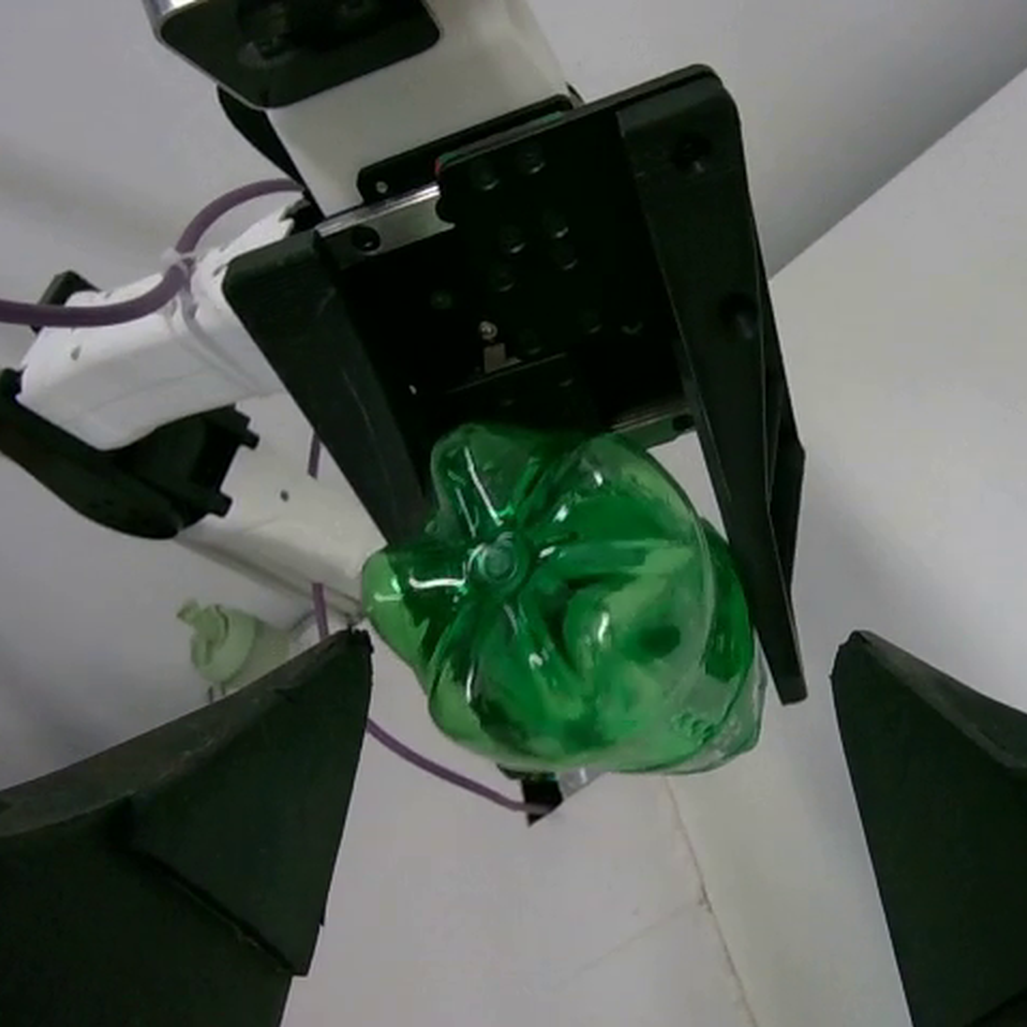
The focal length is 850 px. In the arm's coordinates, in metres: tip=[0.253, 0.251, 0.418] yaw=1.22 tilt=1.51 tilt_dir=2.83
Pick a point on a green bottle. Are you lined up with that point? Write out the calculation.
Green bottle: at (567, 612)
Going straight down, the gripper lands at: (712, 718)
Gap right in the picture: about 0.006 m (measured parallel to the ground, though from here the point appears left of the landing spot)
Gap up in the picture: about -0.003 m
Picture right, in the arm's axes = (cos(yaw), sin(yaw)) = (cos(1.22), sin(1.22)) = (0.344, 0.939)
Picture up, in the arm's axes = (-sin(yaw), cos(yaw)) = (-0.939, 0.344)
Move = gap right * picture right + gap up * picture up = 0.006 * (0.344, 0.939) + (-0.003) * (-0.939, 0.344) = (0.005, 0.005) m
New position = tip + move = (0.253, 0.251) + (0.005, 0.005) = (0.258, 0.256) m
Length of the move = sqrt(0.005^2 + 0.005^2) = 0.007 m
Lined up (within 0.02 m)? 0.007 < 0.02, so yes
